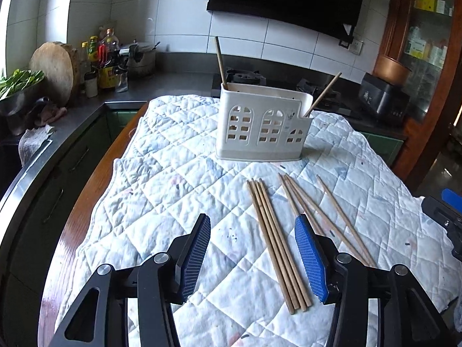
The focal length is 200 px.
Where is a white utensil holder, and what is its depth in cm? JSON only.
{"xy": [263, 127], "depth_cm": 38.4}
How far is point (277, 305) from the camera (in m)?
0.203
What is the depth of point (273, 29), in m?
1.002
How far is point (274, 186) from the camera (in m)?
0.377
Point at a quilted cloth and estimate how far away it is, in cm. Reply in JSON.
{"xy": [171, 185], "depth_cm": 33.3}
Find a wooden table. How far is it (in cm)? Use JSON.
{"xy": [118, 148], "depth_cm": 39.6}
